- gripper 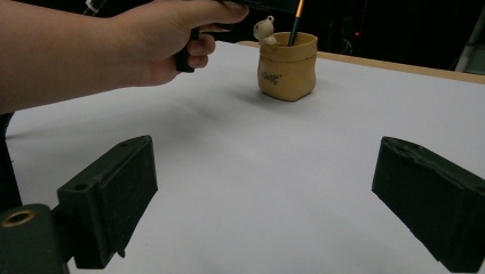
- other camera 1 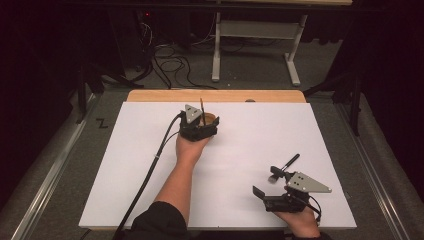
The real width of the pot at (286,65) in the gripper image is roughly 3.0 inches.
